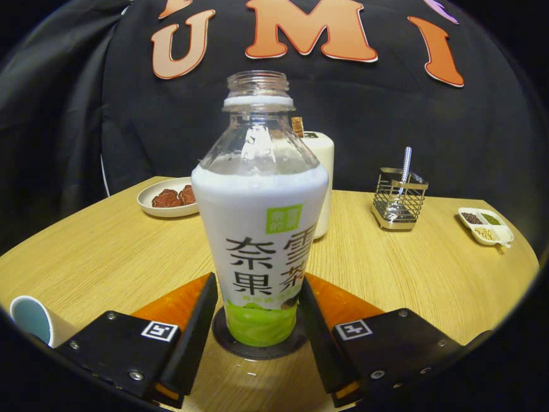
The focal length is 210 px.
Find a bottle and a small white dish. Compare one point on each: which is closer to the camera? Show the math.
Bottle: pixel (260, 178), depth ≈ 6.5 cm
Small white dish: pixel (175, 184), depth ≈ 45.5 cm
Compare the depths: 6.5 < 45.5
Closer: bottle
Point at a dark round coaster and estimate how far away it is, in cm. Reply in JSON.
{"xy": [285, 346], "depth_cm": 10.9}
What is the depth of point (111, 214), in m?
0.347
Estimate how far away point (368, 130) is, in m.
0.426
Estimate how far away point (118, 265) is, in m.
0.201
